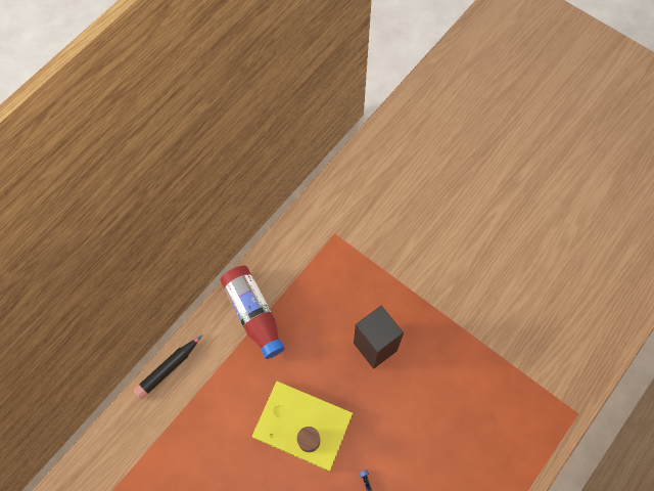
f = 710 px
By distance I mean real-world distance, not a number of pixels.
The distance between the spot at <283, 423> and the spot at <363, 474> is 121 mm.
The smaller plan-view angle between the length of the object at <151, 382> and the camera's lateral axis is 45 deg.
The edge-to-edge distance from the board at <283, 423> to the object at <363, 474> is 35 mm.
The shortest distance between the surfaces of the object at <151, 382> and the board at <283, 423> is 124 mm.
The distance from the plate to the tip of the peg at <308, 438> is 33 mm.
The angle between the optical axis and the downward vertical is 22 deg.
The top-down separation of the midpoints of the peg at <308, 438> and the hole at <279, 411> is 55 mm.
